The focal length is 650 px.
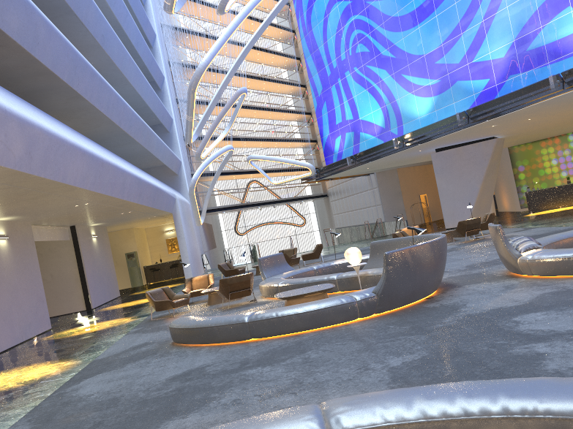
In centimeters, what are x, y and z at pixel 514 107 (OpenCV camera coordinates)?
(782, -369, 2272)

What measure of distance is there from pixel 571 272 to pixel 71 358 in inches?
361

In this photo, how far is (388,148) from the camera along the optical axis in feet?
107

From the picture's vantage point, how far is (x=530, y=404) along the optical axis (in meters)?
3.84

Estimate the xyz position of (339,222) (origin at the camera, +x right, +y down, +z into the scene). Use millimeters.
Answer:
(4672, 726, 57996)

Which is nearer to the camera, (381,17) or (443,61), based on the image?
(443,61)

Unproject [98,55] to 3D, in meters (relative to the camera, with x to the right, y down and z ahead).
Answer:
(-6.87, -5.80, 23.54)

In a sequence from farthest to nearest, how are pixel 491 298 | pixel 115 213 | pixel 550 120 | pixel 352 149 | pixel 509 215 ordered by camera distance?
pixel 352 149
pixel 509 215
pixel 550 120
pixel 115 213
pixel 491 298

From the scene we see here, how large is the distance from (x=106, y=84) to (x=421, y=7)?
16498 millimetres

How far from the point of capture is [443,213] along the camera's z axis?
33.3 m

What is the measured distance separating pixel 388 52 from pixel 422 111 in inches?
152

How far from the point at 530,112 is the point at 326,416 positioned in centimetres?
2384

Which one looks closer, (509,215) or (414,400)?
(414,400)

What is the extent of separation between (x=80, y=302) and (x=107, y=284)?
11.0 ft

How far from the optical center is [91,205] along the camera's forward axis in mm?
19000

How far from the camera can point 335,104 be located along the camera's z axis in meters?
38.6

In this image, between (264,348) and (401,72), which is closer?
(264,348)

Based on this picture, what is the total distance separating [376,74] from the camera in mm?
33743

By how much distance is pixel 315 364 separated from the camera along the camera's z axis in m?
7.79

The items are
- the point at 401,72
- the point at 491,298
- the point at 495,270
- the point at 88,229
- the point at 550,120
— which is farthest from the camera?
the point at 401,72

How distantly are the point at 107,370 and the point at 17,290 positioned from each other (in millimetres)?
8961

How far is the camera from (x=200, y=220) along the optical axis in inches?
1406

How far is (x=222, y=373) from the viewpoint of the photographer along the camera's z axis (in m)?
8.31
